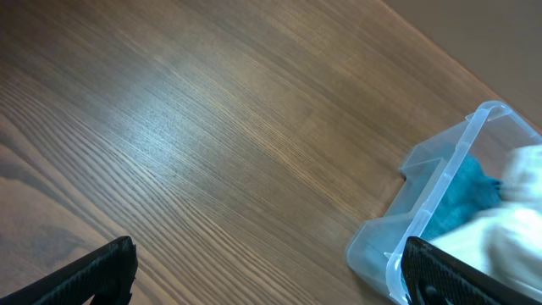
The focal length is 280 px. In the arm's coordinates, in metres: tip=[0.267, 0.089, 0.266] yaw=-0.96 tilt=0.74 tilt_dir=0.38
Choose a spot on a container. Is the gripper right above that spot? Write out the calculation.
Container: at (494, 131)
Going straight down, the gripper lands at: (225, 231)
Offset right in the picture ≈ 0.333 m
Offset up in the picture ≈ 0.129 m
Picture right, in the arm's axes = (cos(yaw), sin(yaw)) = (cos(-0.96), sin(-0.96)) = (0.574, -0.819)
Picture up, in the arm's axes = (-sin(yaw), cos(yaw)) = (0.819, 0.574)
Move = offset right * picture right + offset up * picture up = 0.333 * (0.574, -0.819) + 0.129 * (0.819, 0.574) = (0.297, -0.199) m
Goal = tip + move = (0.267, 0.089) + (0.297, -0.199) = (0.564, -0.110) m
Length of the move = sqrt(0.297^2 + (-0.199)^2) = 0.358 m
Lined up (within 0.02 m)? 0.358 >= 0.02, so no
